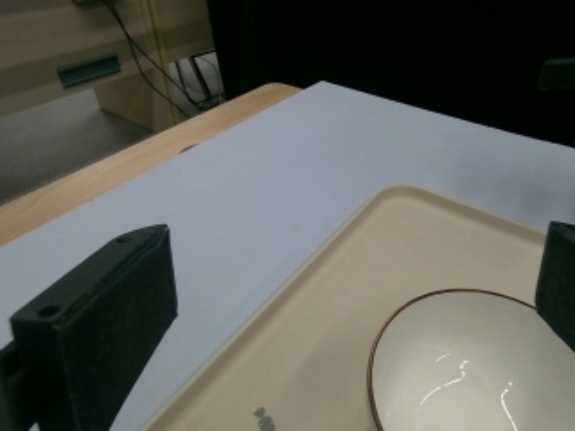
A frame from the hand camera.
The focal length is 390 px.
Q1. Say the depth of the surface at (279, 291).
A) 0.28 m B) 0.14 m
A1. A)

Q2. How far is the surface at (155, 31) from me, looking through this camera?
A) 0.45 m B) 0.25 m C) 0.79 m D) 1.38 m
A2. D)

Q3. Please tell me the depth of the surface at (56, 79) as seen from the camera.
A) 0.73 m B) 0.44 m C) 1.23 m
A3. C)

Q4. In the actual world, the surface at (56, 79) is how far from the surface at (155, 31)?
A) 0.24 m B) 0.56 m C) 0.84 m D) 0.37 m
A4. D)

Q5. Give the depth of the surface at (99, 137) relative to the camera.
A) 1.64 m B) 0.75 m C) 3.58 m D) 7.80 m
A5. A)

